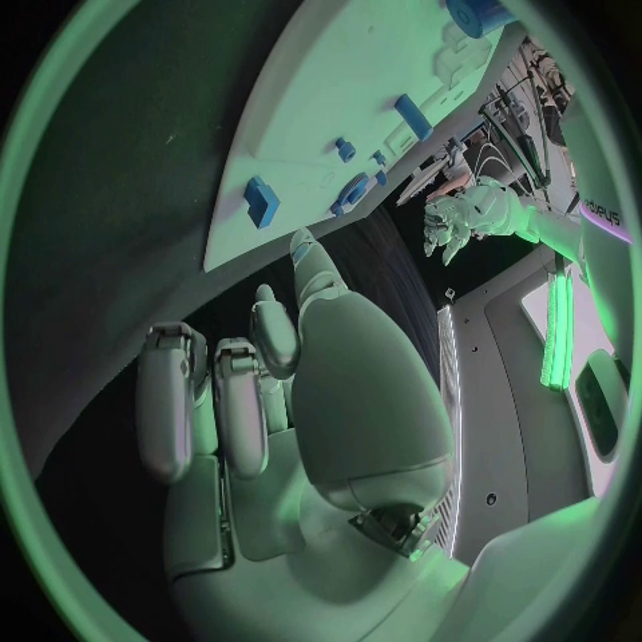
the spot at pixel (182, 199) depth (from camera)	3.4 in.
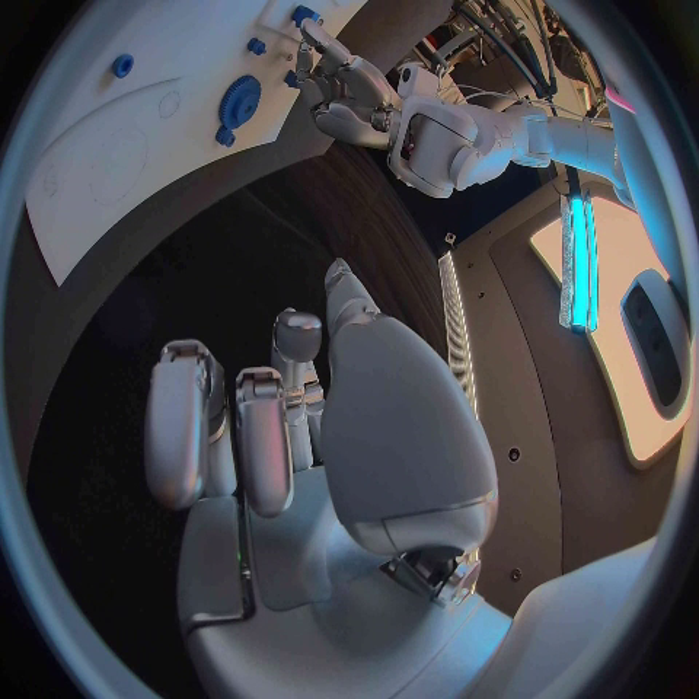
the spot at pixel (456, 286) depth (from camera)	84.3 in.
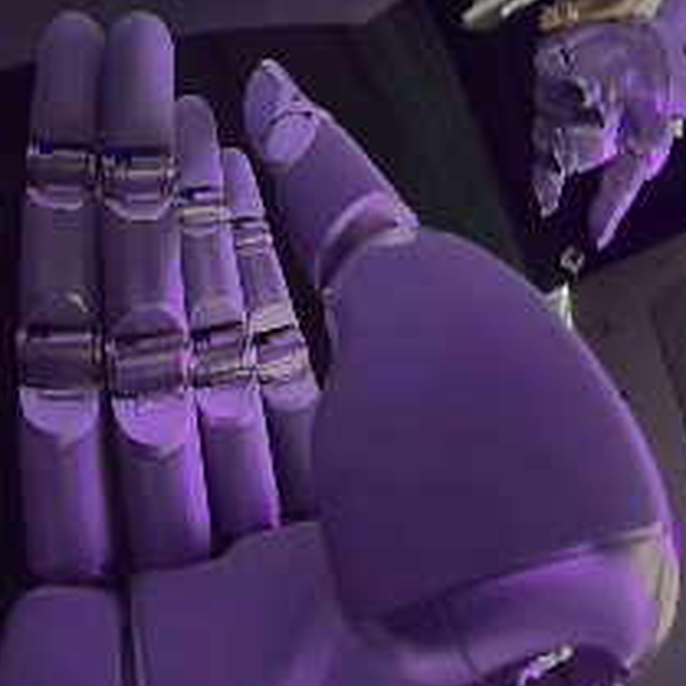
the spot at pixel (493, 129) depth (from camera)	96.9 in.
